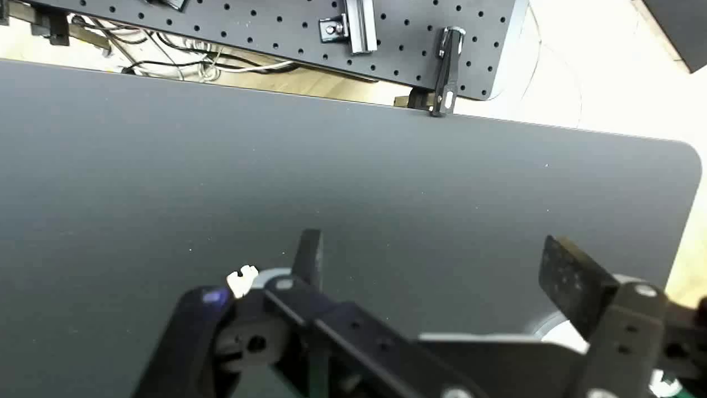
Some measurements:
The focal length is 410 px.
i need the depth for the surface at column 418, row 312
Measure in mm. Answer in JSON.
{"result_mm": 608}
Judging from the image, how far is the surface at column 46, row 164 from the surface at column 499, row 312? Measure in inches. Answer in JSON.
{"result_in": 25.4}
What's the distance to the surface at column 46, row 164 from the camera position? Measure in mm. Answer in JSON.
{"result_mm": 495}
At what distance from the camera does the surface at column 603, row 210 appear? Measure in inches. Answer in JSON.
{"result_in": 23.9}
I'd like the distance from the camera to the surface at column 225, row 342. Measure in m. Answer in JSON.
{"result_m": 0.100}
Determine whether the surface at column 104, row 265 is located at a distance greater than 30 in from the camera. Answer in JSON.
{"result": false}
